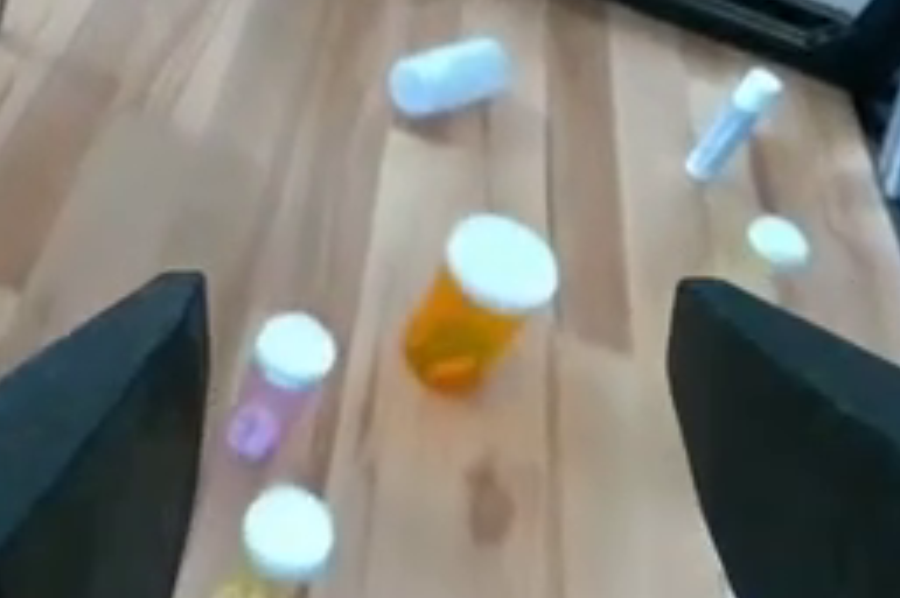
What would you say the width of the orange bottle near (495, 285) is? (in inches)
1.6
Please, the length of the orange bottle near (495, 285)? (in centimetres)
8.0
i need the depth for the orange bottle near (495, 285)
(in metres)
0.440
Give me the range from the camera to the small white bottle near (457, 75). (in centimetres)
60.3
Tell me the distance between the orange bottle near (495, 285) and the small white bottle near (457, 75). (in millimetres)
186
